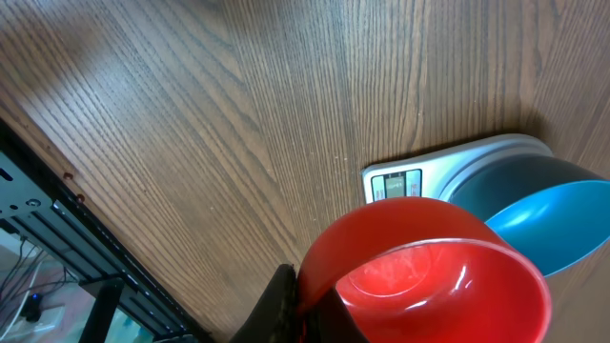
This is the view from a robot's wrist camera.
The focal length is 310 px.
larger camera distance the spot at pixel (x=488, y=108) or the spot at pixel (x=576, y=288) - The spot at pixel (x=576, y=288)
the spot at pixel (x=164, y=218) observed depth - 0.36 meters
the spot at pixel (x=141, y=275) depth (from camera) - 0.40 meters
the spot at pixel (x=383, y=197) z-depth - 0.36 meters
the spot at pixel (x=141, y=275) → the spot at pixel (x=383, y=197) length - 0.32 meters
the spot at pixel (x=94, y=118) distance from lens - 0.27 meters
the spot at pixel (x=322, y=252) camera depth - 0.08 meters
